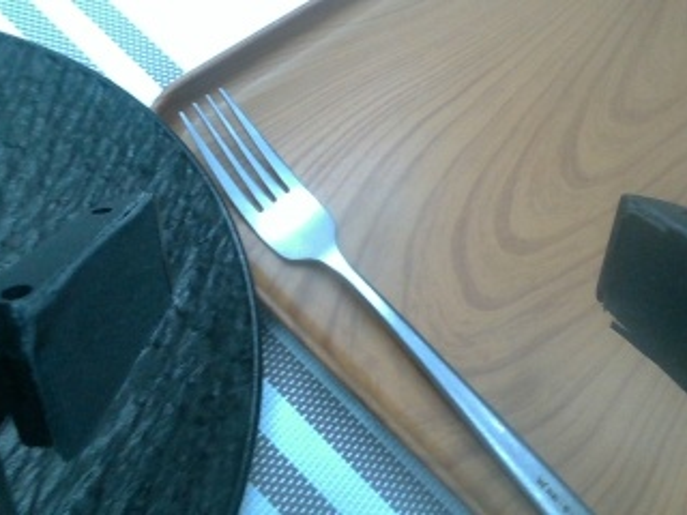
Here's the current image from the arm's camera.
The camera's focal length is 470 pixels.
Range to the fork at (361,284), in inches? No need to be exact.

6

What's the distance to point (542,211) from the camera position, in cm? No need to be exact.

18

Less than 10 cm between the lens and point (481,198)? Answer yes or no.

No.

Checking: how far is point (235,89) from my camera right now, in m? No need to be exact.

0.17

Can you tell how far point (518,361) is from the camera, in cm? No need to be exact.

15

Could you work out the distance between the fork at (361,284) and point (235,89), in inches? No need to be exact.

4

